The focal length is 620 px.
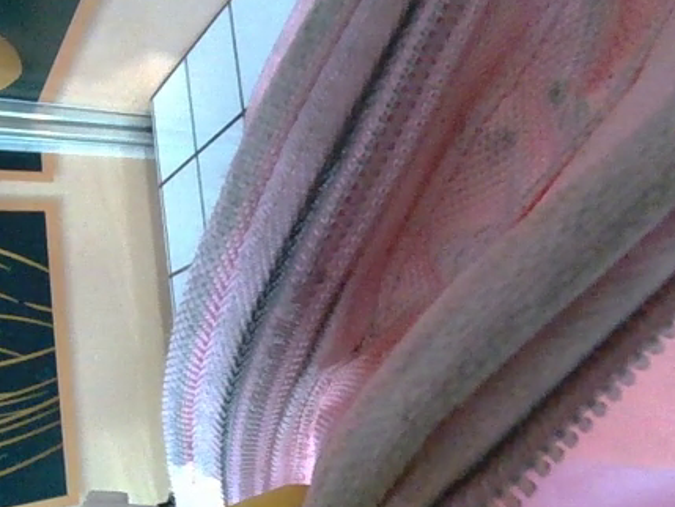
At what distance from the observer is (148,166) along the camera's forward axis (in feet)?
2.460

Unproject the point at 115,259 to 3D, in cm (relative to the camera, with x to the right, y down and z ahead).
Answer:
(-25.6, 0.7, 70.5)

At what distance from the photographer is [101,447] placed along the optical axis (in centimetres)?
65.3

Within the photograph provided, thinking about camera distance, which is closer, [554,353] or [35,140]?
[554,353]

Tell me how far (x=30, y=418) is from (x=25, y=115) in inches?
12.60

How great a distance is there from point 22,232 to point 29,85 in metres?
0.153

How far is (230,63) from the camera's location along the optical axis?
1.734 ft

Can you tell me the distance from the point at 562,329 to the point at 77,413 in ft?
2.230

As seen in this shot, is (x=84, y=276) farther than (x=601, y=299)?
Yes

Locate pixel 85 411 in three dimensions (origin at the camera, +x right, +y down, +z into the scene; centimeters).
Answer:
(-27.3, 17.2, 65.2)

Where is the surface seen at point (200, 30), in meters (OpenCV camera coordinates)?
(-0.125, -0.202, 0.569)

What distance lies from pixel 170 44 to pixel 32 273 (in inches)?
11.16

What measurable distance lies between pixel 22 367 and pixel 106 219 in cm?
18.8

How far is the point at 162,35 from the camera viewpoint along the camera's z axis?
0.565m

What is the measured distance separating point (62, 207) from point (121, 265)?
9.2 cm

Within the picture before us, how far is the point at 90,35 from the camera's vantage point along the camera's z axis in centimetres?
54.8

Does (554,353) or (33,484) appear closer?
(554,353)

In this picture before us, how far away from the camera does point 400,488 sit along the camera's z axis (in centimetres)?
6.0

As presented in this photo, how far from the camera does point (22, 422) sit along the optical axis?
615 millimetres

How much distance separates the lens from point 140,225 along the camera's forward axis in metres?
0.729

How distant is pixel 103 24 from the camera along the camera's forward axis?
1.754ft
